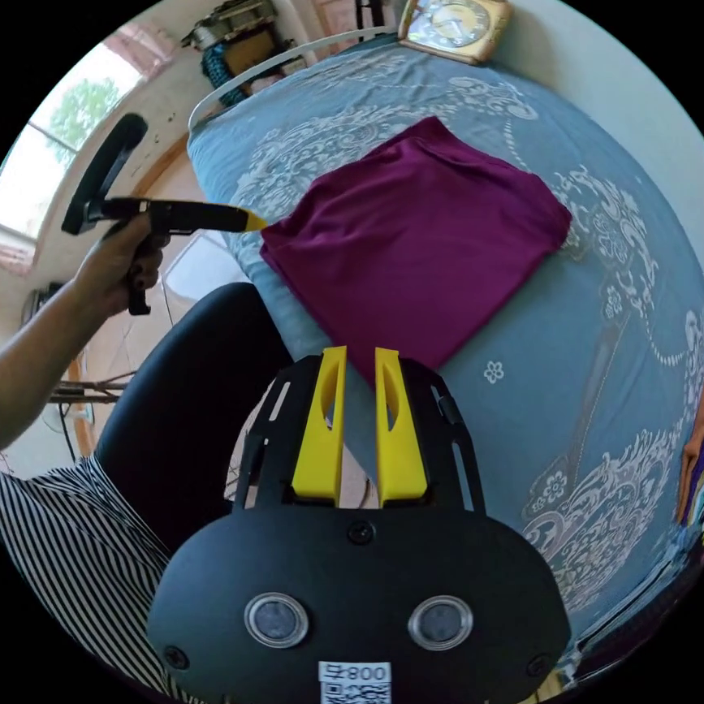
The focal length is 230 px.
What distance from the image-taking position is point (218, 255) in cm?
163.3

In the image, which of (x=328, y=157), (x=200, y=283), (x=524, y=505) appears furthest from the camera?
(x=200, y=283)

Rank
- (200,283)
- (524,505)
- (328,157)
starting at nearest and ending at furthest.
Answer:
(524,505) < (328,157) < (200,283)

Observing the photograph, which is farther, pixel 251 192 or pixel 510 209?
pixel 251 192

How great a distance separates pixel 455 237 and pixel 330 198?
0.237 metres

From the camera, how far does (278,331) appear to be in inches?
16.43

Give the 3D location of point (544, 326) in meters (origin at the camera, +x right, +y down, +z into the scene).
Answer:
(0.325, -0.048, 0.302)

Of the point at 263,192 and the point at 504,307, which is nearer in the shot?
the point at 504,307

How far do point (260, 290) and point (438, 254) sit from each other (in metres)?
0.334

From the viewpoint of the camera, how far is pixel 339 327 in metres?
0.355

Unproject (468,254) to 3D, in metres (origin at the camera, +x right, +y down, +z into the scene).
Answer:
(0.191, -0.164, 0.331)

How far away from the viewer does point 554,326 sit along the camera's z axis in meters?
0.298

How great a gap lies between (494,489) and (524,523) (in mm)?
112

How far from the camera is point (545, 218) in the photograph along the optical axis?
275mm

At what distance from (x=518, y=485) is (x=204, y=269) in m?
2.264

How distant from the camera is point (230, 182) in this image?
1.661 ft

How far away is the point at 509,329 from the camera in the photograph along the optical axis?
0.315 m

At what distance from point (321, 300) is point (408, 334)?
148mm

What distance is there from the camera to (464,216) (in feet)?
1.107

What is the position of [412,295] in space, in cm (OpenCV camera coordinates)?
(9.3, -8.9, 34.2)

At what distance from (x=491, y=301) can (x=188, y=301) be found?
6.844ft

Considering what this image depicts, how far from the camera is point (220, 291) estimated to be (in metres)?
0.397
